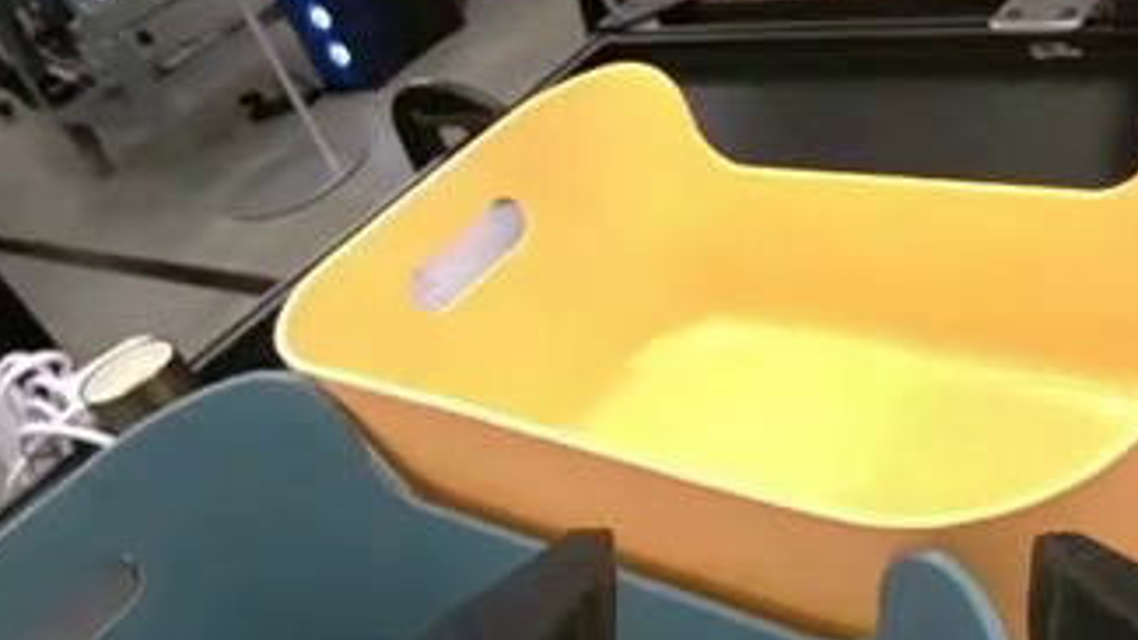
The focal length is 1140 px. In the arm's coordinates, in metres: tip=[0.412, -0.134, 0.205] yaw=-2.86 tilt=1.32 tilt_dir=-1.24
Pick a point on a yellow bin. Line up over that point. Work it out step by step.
Yellow bin: at (884, 400)
Where the gripper would land: below the picture
Error right in the picture: about 0.013 m
Error up in the picture: about 0.269 m
Picture right, in the arm's axes = (cos(yaw), sin(yaw)) = (cos(-2.86), sin(-2.86)) = (-0.961, -0.278)
Picture up, in the arm's axes = (-sin(yaw), cos(yaw)) = (0.278, -0.961)
Move = error right * picture right + error up * picture up = 0.013 * (-0.961, -0.278) + 0.269 * (0.278, -0.961) = (0.062, -0.262) m
New position = tip + move = (0.412, -0.134) + (0.062, -0.262) = (0.474, -0.396) m
Length of the move = sqrt(0.062^2 + (-0.262)^2) = 0.269 m
Lined up before moving (within 0.02 m)? 0.269 >= 0.02, so no
